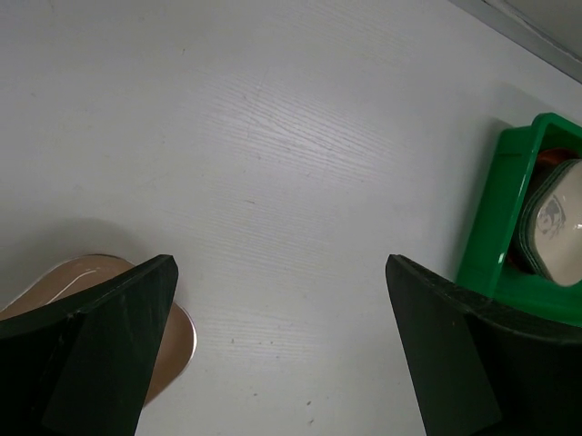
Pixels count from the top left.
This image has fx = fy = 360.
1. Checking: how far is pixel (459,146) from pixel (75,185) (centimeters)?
41
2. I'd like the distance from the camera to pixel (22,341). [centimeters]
7
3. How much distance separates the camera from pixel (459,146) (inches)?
17
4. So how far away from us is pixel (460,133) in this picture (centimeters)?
43
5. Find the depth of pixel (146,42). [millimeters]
294
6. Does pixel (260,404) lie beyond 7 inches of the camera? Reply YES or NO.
YES.
